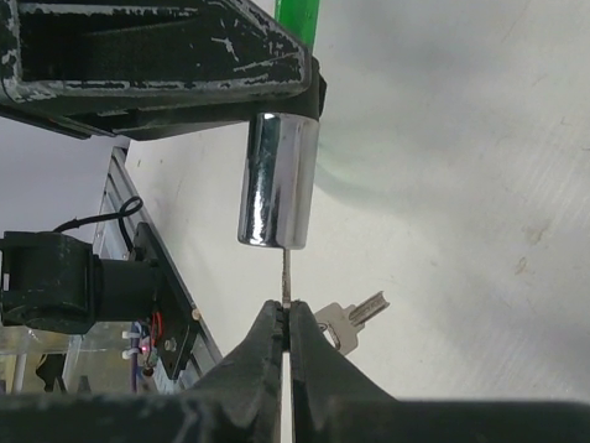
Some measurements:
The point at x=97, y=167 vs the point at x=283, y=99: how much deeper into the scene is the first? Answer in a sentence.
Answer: Seen from the camera, the point at x=97, y=167 lies further off than the point at x=283, y=99 by about 58.7 centimeters.
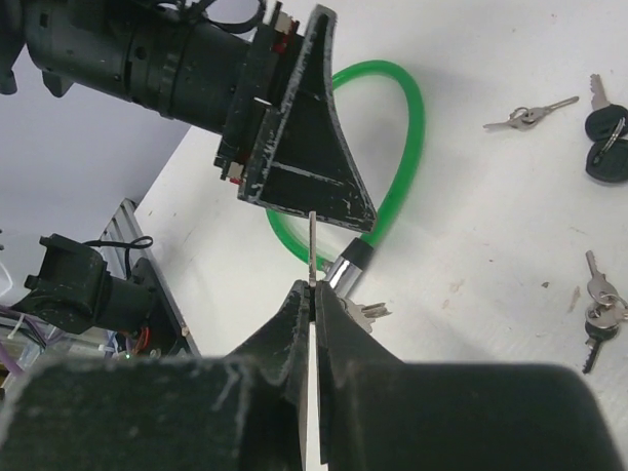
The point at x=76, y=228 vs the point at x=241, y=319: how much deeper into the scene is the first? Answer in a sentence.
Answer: Seen from the camera, the point at x=76, y=228 lies further off than the point at x=241, y=319 by about 33.2 centimeters.
